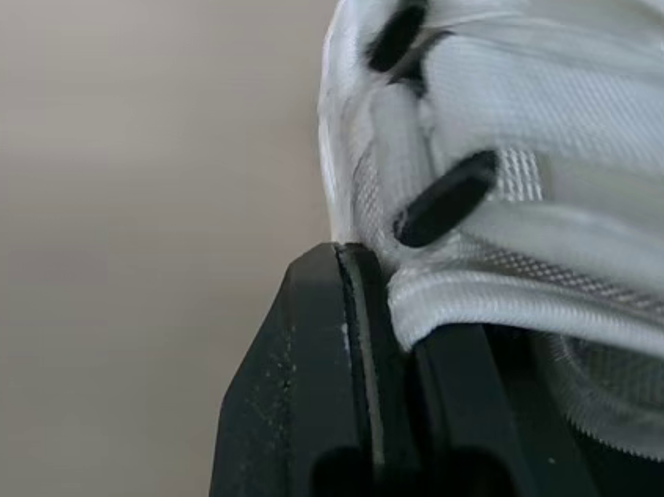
Prompt: Tell me how far it is between point column 379, row 182 and point column 415, row 207. [cm] Tell me briefly.
Response: Somewhere around 1 cm.

Prompt: Tell me how far it is between point column 663, row 134 and point column 418, row 337. [cm] Tell me briefly.
Response: Somewhere around 4 cm.

Prompt: Tell me how far it is between point column 570, row 257 and point column 550, row 119. [cm] Tell me briefly.
Response: Somewhere around 2 cm.

Prompt: What depth would a depth sensor at the camera report for point column 415, row 207? [cm] Tell me briefly.
Response: Approximately 7 cm.

Prompt: How far from the camera would you say point column 663, row 134 is? [cm] Answer in a sentence.
Response: That's 8 cm.

Prompt: distance from camera to point column 550, row 149? [cm] Answer in a sentence.
Response: The camera is 7 cm from point column 550, row 149.

